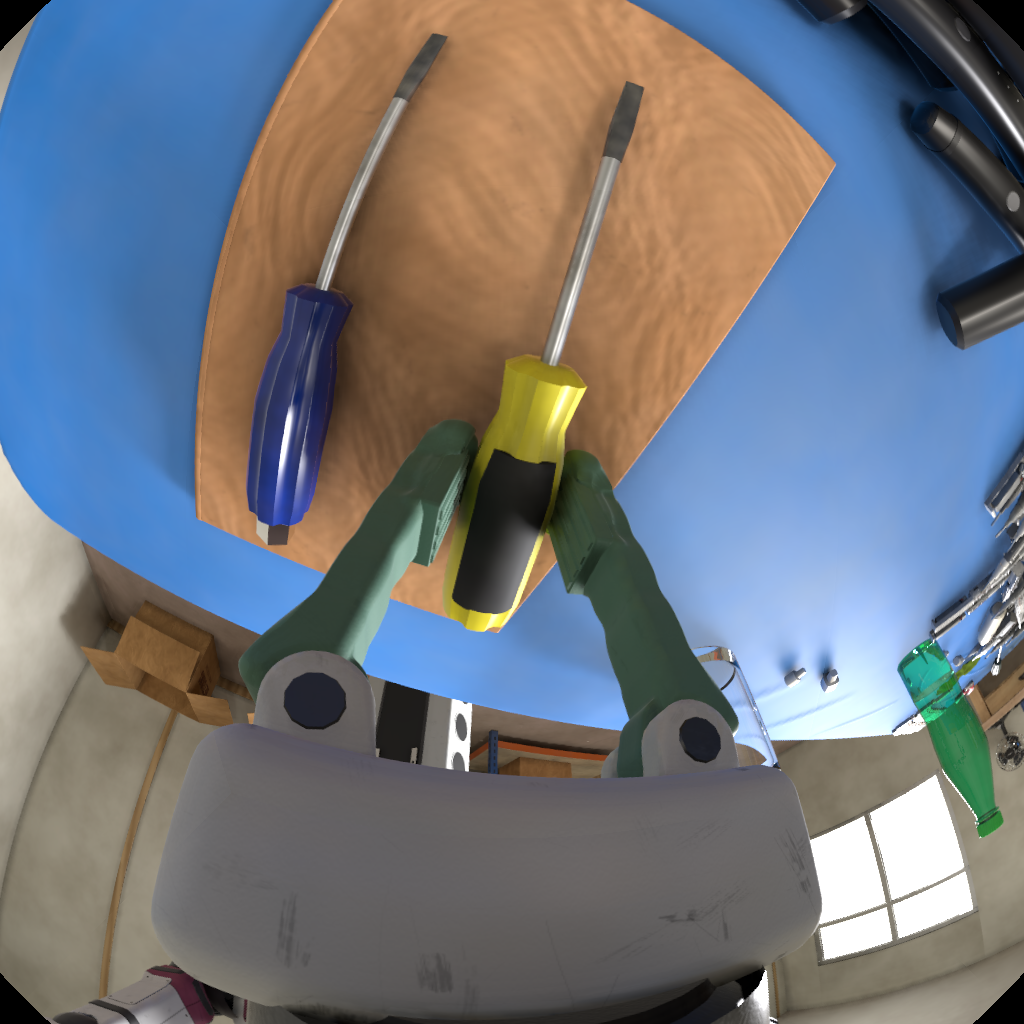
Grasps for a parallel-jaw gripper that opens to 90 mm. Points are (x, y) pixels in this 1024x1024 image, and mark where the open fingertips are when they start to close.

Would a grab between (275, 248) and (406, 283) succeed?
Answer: Yes

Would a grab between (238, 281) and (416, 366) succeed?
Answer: Yes

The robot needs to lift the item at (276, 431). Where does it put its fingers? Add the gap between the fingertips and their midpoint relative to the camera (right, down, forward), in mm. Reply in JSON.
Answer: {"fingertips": [[242, 345], [384, 405]], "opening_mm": 56, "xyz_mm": [-66, -46, 120]}

